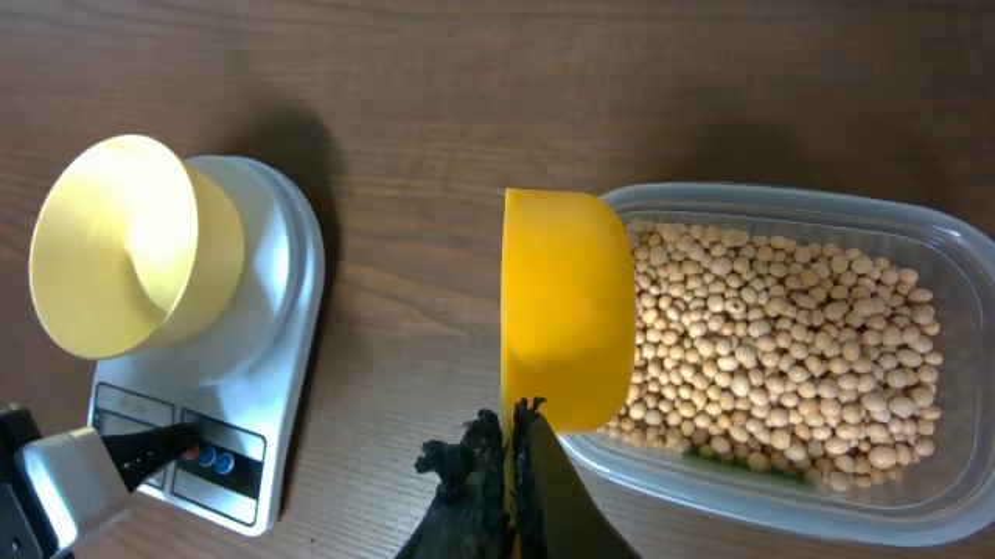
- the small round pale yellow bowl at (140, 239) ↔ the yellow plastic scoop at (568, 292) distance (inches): 12.0
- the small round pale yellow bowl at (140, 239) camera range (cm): 31.1
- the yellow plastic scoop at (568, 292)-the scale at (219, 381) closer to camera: yellow plastic scoop
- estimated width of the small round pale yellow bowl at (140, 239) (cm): 11.7
